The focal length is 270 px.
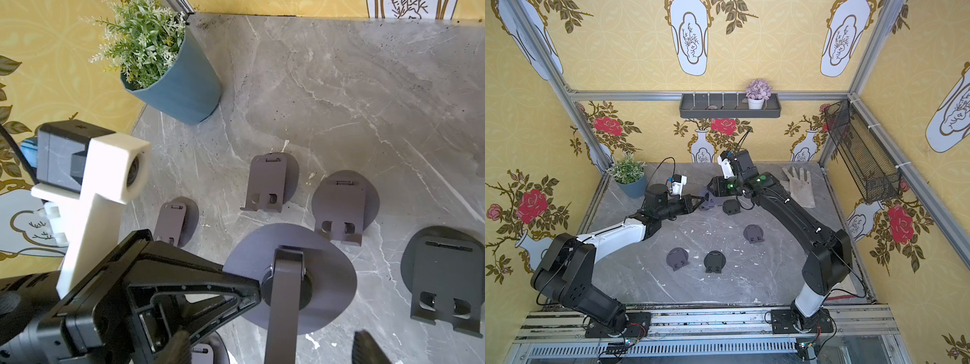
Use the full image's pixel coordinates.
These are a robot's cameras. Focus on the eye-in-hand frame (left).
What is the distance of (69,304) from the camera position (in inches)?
5.81

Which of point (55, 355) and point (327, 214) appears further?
point (327, 214)

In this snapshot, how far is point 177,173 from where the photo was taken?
0.511m

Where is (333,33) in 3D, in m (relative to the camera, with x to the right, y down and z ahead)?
(0.154, -0.228, 0.442)

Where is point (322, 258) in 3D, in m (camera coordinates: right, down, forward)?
(0.051, 0.045, 0.162)

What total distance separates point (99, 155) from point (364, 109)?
1.135 ft

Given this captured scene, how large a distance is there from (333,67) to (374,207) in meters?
0.221

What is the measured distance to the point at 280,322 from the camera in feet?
0.415

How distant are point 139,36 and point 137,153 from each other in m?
0.337

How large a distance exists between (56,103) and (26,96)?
4.7 centimetres

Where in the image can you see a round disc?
[328, 281]

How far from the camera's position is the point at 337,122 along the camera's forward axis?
0.386 metres

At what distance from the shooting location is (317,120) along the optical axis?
0.404m

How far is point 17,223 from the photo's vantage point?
589 millimetres

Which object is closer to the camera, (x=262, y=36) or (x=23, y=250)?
(x=262, y=36)

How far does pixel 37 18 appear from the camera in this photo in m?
0.535

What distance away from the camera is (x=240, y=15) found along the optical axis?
571mm

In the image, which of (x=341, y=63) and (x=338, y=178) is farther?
(x=341, y=63)
